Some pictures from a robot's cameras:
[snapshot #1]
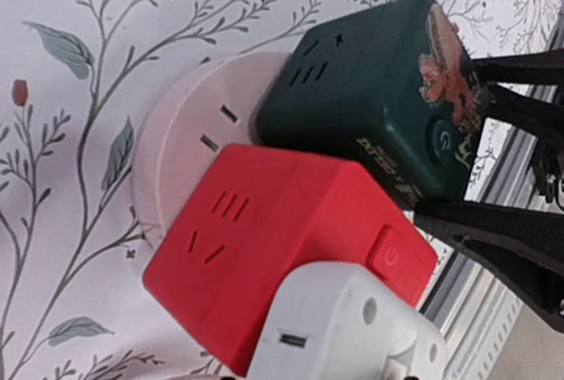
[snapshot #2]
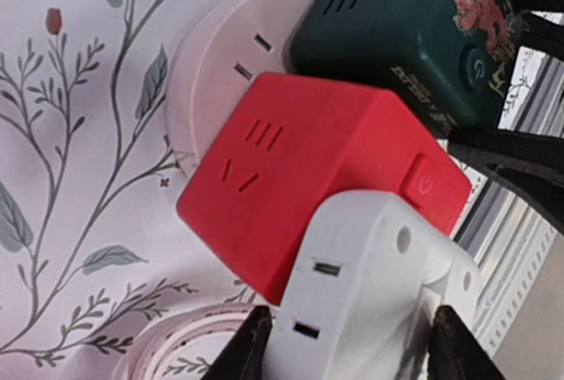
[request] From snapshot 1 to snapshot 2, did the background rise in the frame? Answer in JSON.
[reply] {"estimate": "yes"}
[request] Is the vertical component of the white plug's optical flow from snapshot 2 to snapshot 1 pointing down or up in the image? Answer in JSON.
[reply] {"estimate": "down"}
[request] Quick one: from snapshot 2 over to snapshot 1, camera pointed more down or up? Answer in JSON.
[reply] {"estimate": "up"}
